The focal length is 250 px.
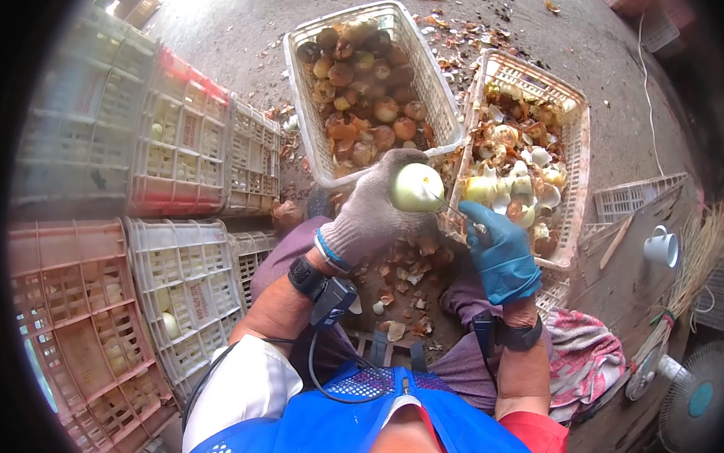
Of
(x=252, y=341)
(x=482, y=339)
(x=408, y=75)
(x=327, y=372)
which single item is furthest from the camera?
(x=408, y=75)

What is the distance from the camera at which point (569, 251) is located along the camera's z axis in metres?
0.453

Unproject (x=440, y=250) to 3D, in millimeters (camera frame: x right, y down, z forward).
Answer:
(239, 73, 734)

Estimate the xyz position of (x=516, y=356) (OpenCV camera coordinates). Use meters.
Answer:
(0.202, 0.175, 0.250)

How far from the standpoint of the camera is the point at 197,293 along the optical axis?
0.412 m

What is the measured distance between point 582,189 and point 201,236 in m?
0.899

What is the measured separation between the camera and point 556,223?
1.750 feet

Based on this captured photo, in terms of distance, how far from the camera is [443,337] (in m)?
0.734

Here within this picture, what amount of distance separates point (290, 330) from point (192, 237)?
0.303 metres

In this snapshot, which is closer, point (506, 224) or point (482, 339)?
point (506, 224)

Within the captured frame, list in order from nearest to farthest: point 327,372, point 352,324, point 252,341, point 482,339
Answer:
1. point 252,341
2. point 482,339
3. point 327,372
4. point 352,324

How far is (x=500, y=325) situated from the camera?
0.273m

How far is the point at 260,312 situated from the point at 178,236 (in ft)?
0.826

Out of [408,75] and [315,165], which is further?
[408,75]

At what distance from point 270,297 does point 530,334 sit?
338 millimetres

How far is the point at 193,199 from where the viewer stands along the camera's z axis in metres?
0.431

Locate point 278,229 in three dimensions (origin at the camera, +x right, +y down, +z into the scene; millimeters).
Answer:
(-260, 8, 745)

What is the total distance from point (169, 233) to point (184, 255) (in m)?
0.055

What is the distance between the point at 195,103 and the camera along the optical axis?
1.347 ft

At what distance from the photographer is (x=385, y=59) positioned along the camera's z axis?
2.133 feet

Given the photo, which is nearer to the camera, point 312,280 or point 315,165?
point 312,280

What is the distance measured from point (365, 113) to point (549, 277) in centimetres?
71.0

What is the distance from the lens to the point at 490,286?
267 mm
